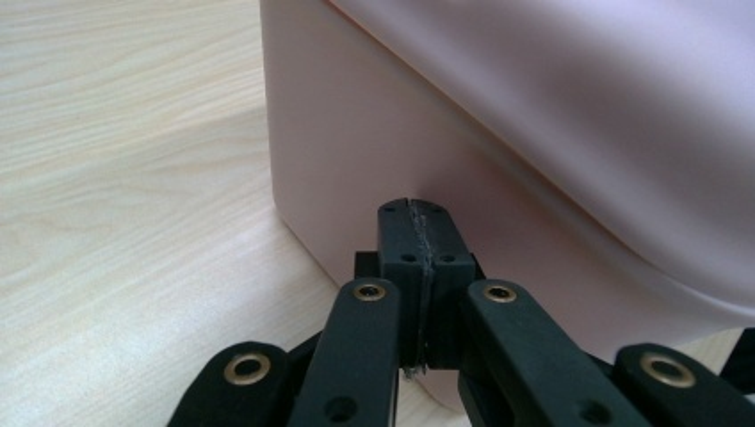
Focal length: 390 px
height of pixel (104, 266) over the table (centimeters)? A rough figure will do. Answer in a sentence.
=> Its height is 0 cm.
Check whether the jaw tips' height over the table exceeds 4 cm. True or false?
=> true
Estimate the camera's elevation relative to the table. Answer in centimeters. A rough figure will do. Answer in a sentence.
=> The camera is at 17 cm.
